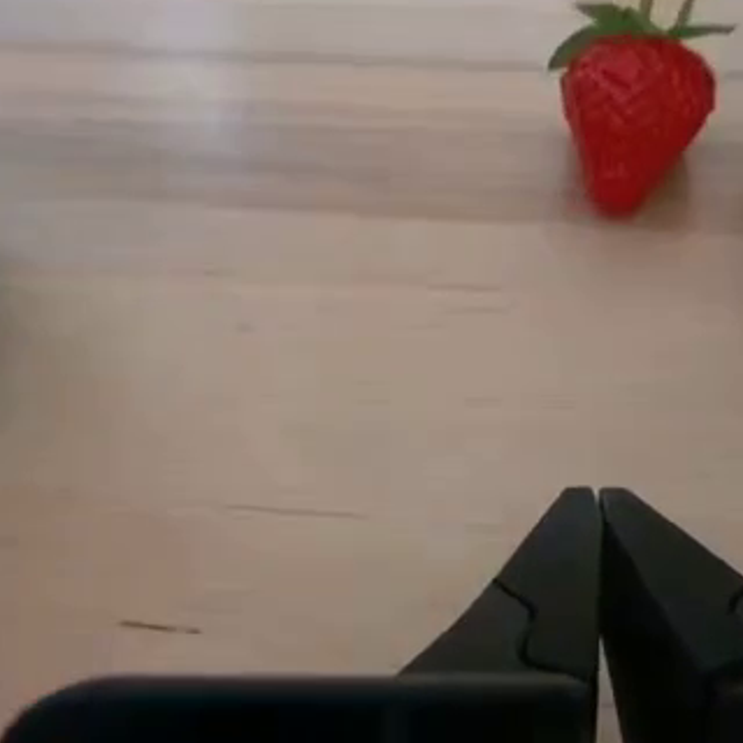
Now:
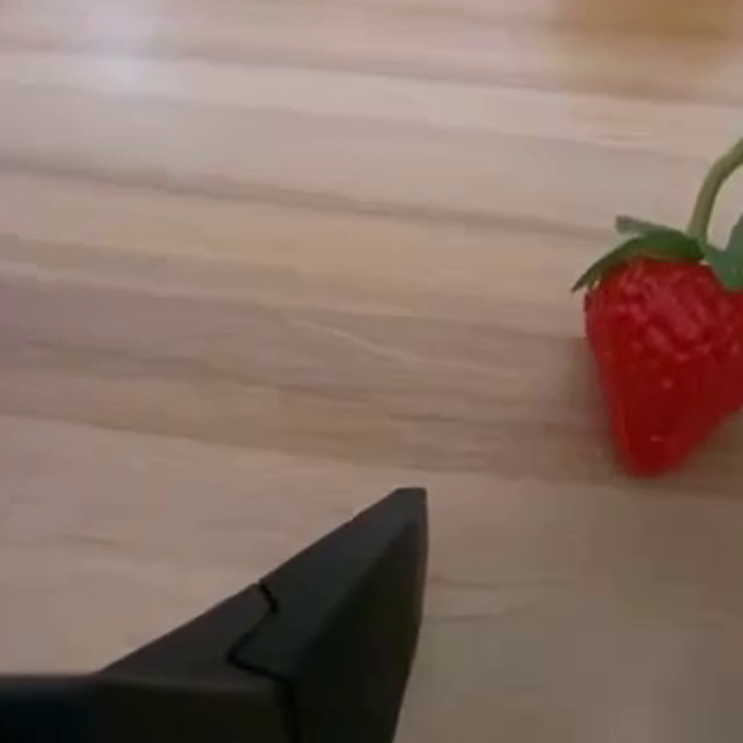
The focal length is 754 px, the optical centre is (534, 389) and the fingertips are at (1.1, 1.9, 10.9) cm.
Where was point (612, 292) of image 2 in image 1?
[575, 66]
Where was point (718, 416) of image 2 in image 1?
[663, 155]
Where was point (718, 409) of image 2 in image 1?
[661, 147]
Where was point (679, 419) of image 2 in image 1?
[630, 155]
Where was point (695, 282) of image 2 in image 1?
[633, 44]
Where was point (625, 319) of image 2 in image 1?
[584, 80]
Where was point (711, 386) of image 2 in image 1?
[651, 122]
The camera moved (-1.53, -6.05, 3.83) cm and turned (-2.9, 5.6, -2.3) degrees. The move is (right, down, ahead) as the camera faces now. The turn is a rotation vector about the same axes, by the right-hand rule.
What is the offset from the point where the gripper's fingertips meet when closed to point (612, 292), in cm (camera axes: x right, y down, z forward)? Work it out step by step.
In image 1: (575, 66)
Lens distortion: small
Corrected for the turn = (575, 66) rotated by (2.9, -5.6, 2.3) degrees = (515, 21)
Parallax in y = 21 - 292 = -271 px
Pixels from centre = 21 - 389 = -368 px
Depth = (focal length × move down - pixels from centre × move ahead) / parallax = (754 × (-6.05) - (-368) × 3.83) / (-271) = (-4561.7 - (-1409.44)) / (-271) = -3152.26 / (-271) = 11.6 cm
Right of the camera = (x - centre x) × depth / focal length = (612 - 534) × 11.6 / 754 = 1.2 cm
Down from the camera = (y - centre y) × depth / focal length = (292 - 389) × 11.6 / 754 = -1.5 cm
From the fingertips = (right, down, depth) - fingertips = (1.2, -1.5, 11.6) - (1.1, 1.9, 10.9) = (0.1, -3.4, 0.7) cm
Between the fingers? no
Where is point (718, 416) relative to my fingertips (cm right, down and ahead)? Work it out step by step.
In image 1: (663, 155)
Lens distortion: small
Corrected for the turn = (663, 155) rotated by (2.9, -5.6, 2.3) degrees = (600, 120)
Parallax in y = 120 - 416 = -296 px
Pixels from centre = 120 - 389 = -269 px
Depth = (focal length × move down - pixels from centre × move ahead) / parallax = (754 × (-6.05) - (-269) × 3.83) / (-296) = (-4561.7 - (-1030.27)) / (-296) = -3531.43 / (-296) = 11.9 cm
Right of the camera = (x - centre x) × depth / focal length = (718 - 534) × 11.9 / 754 = 2.9 cm
Down from the camera = (y - centre y) × depth / focal length = (416 - 389) × 11.9 / 754 = 0.4 cm
From the fingertips = (right, down, depth) - fingertips = (2.9, 0.4, 11.9) - (1.1, 1.9, 10.9) = (1.8, -1.5, 1.0) cm
Between the fingers? maybe
